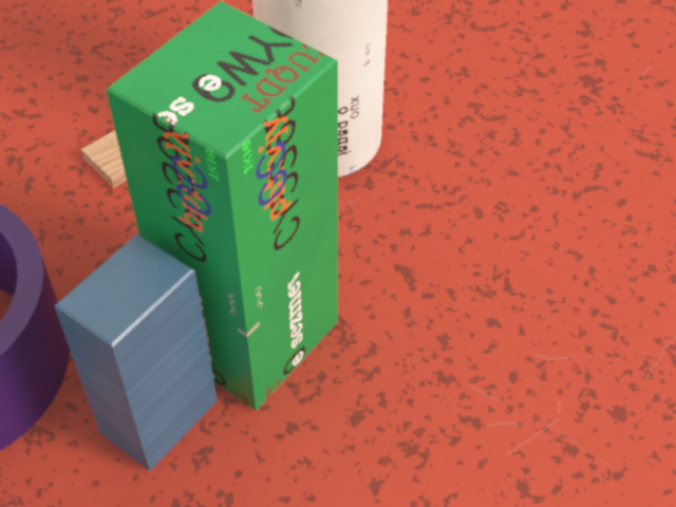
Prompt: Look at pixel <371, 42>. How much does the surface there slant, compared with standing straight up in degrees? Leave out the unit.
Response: 0

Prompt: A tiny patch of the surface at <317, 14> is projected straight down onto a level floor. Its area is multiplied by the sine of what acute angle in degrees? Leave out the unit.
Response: 0

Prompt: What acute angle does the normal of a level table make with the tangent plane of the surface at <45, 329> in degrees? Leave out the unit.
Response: 0

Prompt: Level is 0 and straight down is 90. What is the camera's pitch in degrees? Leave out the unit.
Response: 52

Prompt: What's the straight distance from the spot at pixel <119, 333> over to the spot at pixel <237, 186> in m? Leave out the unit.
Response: 0.06

